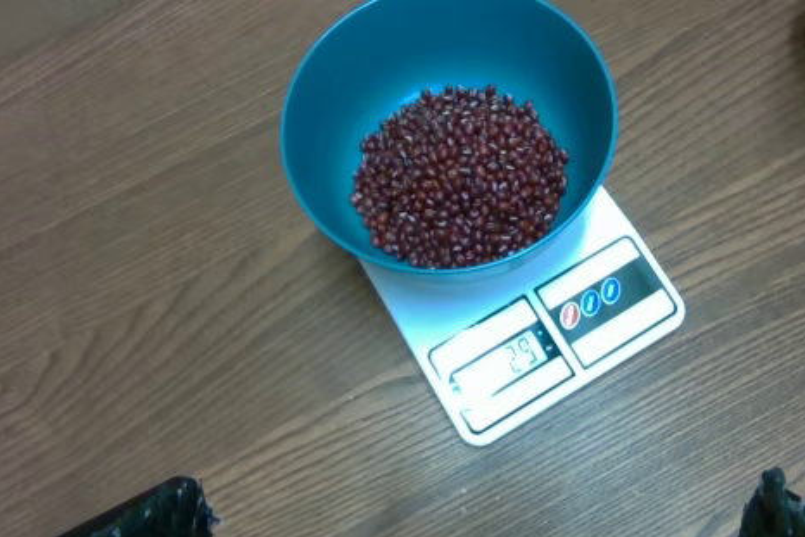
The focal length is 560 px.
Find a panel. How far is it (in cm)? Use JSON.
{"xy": [607, 297], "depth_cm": 33.1}
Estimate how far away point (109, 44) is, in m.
0.43
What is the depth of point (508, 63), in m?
0.33
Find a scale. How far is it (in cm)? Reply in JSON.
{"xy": [417, 309], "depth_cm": 33.2}
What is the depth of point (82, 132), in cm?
41.2
